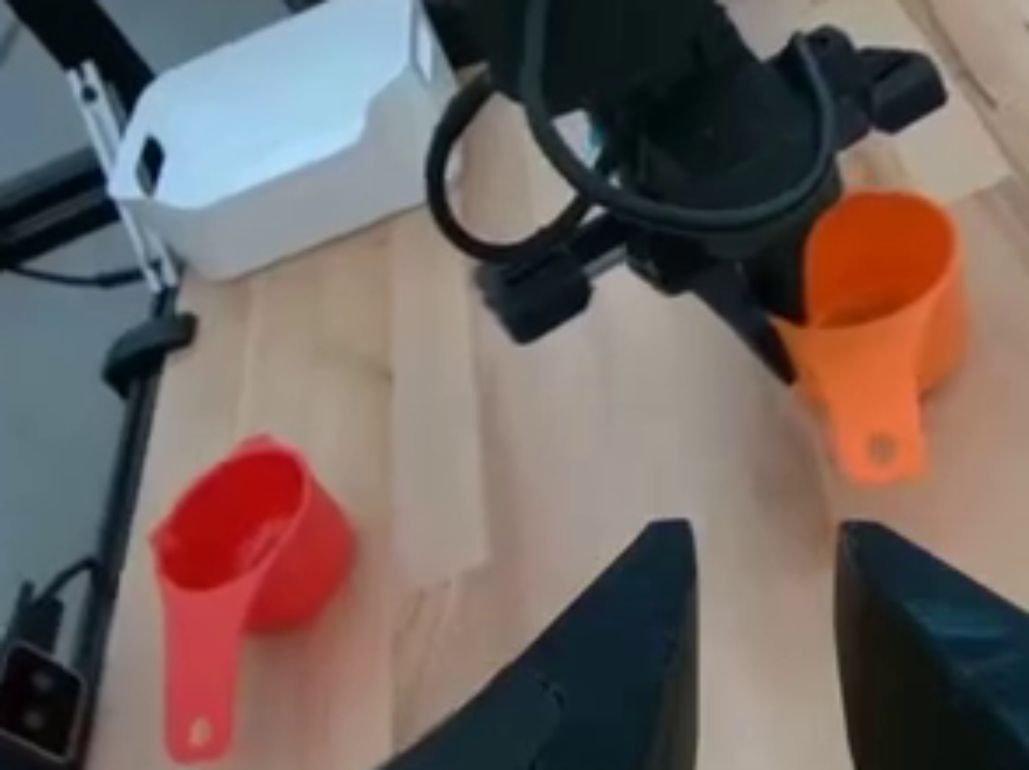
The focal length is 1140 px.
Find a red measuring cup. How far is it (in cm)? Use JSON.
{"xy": [285, 558], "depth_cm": 47.0}
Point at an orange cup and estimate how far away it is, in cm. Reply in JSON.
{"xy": [876, 344], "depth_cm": 41.1}
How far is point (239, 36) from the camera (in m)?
0.79
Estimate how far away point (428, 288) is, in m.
0.62
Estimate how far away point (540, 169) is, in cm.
65.9
